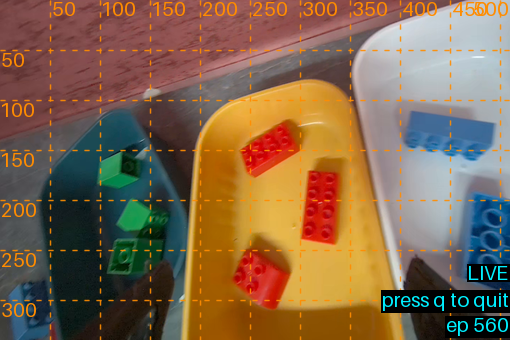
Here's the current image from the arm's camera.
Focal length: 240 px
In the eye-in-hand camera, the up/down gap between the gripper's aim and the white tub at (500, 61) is 46 mm up.
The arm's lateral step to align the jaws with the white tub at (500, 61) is 217 mm right.
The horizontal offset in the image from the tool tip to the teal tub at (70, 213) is 287 mm left.
